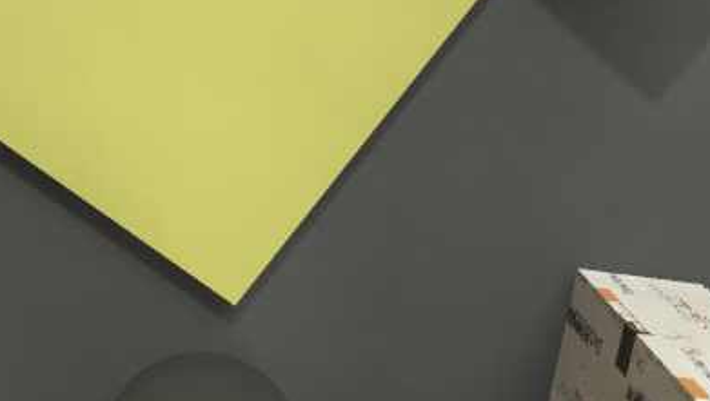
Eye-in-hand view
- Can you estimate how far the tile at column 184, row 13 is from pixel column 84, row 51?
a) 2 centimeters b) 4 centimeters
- a
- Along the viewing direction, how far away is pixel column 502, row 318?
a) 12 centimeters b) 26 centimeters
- b
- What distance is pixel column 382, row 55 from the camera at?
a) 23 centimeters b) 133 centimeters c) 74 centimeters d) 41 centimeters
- a
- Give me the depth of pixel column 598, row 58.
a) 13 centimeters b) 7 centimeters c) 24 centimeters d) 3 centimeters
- c
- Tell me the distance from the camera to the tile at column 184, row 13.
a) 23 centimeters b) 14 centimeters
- a
